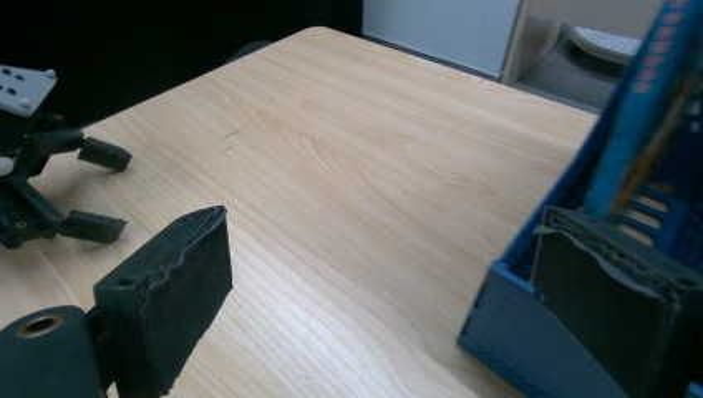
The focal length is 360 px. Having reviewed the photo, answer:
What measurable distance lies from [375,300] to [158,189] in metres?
0.235

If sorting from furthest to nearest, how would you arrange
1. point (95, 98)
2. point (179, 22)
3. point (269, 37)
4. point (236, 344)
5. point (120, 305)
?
point (269, 37), point (179, 22), point (95, 98), point (236, 344), point (120, 305)

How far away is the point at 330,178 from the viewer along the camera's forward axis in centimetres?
34.7

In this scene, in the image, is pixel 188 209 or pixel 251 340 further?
pixel 188 209

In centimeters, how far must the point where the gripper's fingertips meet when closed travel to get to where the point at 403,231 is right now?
19.2

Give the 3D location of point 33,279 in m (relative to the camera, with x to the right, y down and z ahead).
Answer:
(-0.246, 0.063, 0.278)

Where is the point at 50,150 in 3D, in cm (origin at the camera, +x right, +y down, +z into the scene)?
(-25.7, -4.2, 30.6)

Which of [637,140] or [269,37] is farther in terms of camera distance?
[269,37]

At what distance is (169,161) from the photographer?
0.372 metres

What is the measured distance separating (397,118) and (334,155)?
0.308 ft

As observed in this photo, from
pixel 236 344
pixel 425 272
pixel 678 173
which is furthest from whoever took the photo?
pixel 678 173

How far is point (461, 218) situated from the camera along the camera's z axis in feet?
1.008

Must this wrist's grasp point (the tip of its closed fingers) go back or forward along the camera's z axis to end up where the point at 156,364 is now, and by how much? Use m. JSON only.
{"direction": "back", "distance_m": 0.051}

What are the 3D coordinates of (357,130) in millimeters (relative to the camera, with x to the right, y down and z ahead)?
(8, -76, 399)

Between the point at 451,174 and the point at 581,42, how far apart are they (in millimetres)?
1812

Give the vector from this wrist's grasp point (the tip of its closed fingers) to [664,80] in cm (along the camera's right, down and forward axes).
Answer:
(9.2, -4.5, 0.2)

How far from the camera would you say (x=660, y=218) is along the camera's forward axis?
294 millimetres

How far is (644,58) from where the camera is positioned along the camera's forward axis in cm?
11.4

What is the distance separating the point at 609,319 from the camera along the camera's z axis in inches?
2.72

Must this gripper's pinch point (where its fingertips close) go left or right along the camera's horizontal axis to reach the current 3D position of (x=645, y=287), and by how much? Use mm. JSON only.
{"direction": "right", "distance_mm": 42}

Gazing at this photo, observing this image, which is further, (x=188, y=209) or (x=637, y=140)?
(x=188, y=209)

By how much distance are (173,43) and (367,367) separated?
1.515 m

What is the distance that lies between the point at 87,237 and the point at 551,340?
0.326m

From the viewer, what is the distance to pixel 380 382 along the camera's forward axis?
21.9cm

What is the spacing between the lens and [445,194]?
0.327m

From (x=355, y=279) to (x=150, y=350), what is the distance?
216 mm

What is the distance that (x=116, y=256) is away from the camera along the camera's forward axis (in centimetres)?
29.1
